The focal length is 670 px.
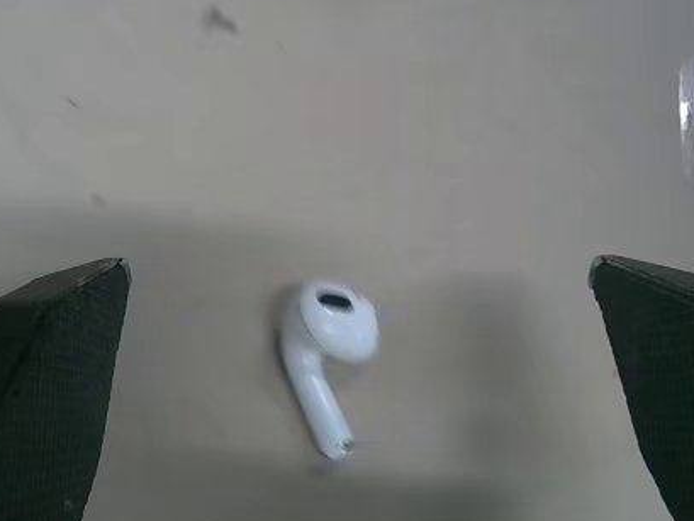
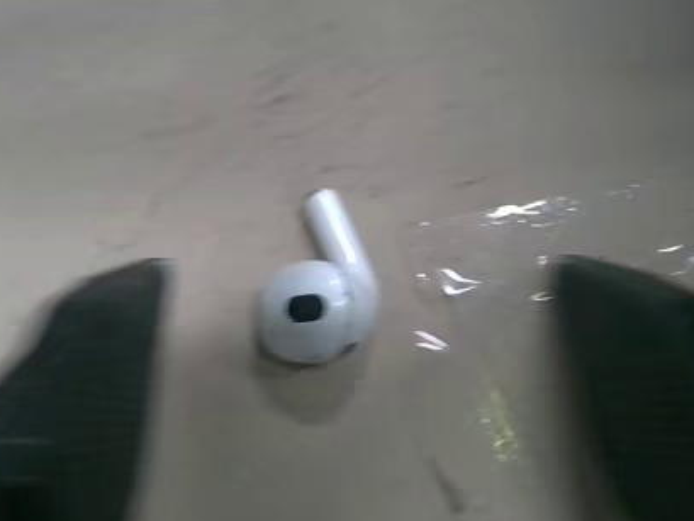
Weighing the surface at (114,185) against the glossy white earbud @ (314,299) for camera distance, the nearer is the glossy white earbud @ (314,299).
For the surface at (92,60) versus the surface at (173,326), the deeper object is the surface at (92,60).
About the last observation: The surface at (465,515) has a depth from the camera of nine centimetres.
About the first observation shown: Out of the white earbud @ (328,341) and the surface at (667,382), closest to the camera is the surface at (667,382).
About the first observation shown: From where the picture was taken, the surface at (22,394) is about seven centimetres away.
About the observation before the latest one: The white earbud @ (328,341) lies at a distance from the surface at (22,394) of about six centimetres.
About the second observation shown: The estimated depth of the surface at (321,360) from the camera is ten centimetres.
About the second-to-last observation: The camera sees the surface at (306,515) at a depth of eleven centimetres.
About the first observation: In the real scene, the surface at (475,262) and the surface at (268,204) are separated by four centimetres, point to point.
